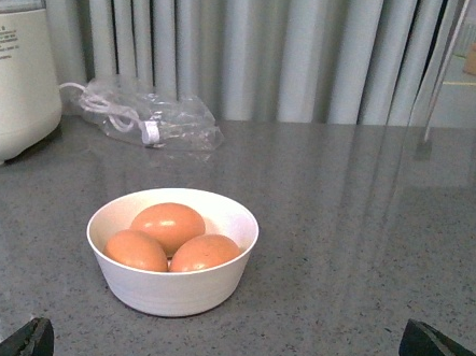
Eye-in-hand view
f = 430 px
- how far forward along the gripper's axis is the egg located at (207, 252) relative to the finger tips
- ~159 mm
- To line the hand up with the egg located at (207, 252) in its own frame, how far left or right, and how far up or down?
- right 6 mm, down 78 mm
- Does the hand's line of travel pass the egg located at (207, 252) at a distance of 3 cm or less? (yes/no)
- no
